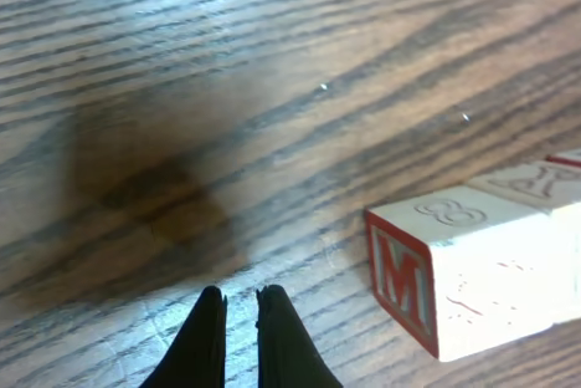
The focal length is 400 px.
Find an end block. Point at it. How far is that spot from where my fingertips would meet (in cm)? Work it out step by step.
Where the fingertips would meet: pixel (231, 307), depth ≈ 9.5 cm
End block: pixel (453, 276), depth ≈ 8.8 cm
Ahead = object depth − fingertip depth = 8.8 − 9.5 = -0.7 cm
Right of the fingertips ≈ 4.9 cm
Down from the fingertips ≈ -0.9 cm
Distance = √(ahead² + right² + down²) = √((-0.7)² + 4.9² + (-0.9)²) = 5.0 cm
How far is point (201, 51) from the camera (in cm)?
9.6
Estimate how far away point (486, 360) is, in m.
0.133
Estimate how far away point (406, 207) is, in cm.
11.0
